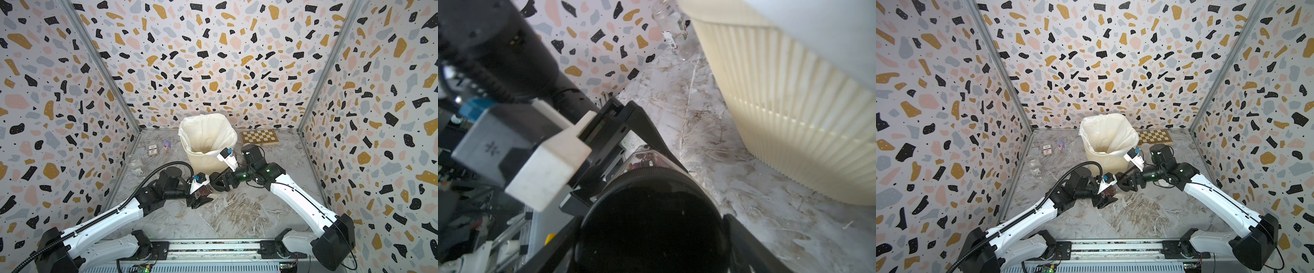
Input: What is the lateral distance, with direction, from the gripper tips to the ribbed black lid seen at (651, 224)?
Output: Left 0.002 metres
